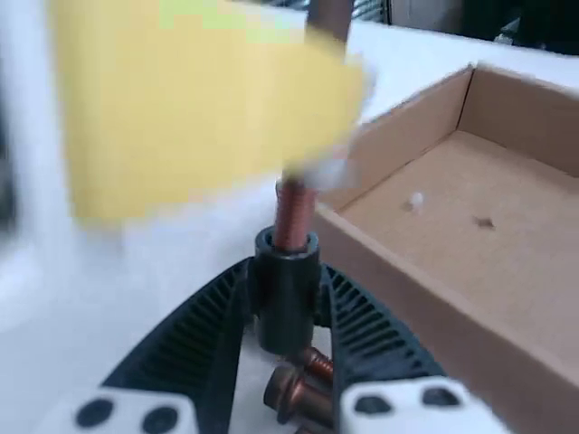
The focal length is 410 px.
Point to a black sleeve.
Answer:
[283, 302]

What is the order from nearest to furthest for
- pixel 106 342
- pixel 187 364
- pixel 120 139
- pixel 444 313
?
pixel 120 139
pixel 187 364
pixel 444 313
pixel 106 342

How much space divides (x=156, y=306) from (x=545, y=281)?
173 millimetres

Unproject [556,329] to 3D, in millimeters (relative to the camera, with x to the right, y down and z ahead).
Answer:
(105, 46, 159)

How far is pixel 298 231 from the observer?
0.112 m

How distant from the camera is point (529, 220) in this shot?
20.2cm

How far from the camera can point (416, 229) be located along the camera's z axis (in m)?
0.206

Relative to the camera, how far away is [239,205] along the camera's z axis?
0.241 meters

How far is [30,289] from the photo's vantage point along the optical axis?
215mm

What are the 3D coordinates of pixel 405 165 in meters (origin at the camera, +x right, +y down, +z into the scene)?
(0.071, -0.027, 0.241)

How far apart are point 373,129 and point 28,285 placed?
0.196 metres

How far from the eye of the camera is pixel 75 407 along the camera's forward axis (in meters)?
0.071

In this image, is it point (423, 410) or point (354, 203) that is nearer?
point (423, 410)

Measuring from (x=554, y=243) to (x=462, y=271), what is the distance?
4.7 centimetres

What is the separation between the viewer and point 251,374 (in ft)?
0.532

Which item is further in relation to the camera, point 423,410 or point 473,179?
point 473,179

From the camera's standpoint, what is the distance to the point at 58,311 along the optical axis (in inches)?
7.87

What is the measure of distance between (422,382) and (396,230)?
0.442ft
